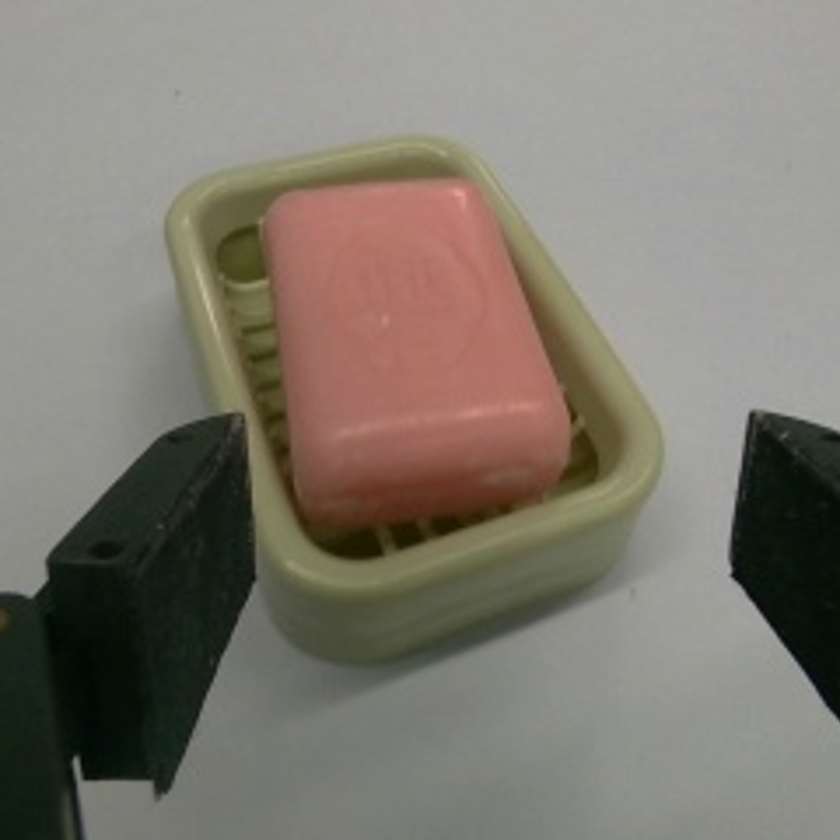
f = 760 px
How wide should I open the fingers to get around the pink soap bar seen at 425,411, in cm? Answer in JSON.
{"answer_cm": 5.1}
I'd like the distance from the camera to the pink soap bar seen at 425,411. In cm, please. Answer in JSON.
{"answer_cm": 14.3}
